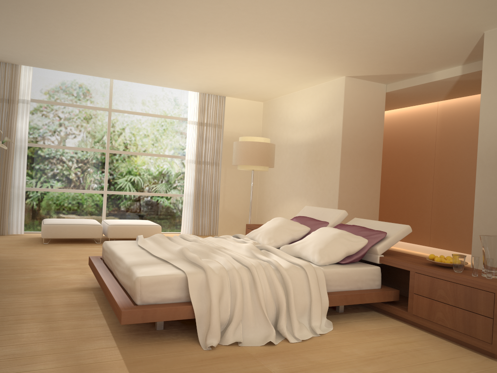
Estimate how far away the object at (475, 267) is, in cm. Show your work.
Endpoints: (475, 256), (473, 276)
Actual size ≈ 16.0 cm
Size in the image = √((475 − 473)² + (276 − 256)²) = 20 px
Focal length ≈ 430 px
Distance = focal length × actual size ÷ size in the image = 430 × 16.0 ÷ 20 = 344.0 cm
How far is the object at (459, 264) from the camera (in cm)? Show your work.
Endpoints: (459, 254), (459, 273)
Actual size ≈ 15.6 cm
Size in the image = 273 − 254 = 19 px
Distance = focal length × actual size ÷ size in the image = 430 × 15.6 ÷ 19 = 353.1 cm
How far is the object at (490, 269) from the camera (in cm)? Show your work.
Endpoints: (490, 258), (490, 279)
Actual size ≈ 16.0 cm
Size in the image = 279 − 258 = 21 px
Distance = focal length × actual size ÷ size in the image = 430 × 16.0 ÷ 21 = 327.6 cm
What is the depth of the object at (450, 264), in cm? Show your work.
Endpoints: (426, 259), (470, 264)
Actual size ≈ 38.9 cm
Size in the image = √((470 − 426)² + (264 − 259)²) = 44 px
Distance = focal length × actual size ÷ size in the image = 430 × 38.9 ÷ 44 = 380.2 cm
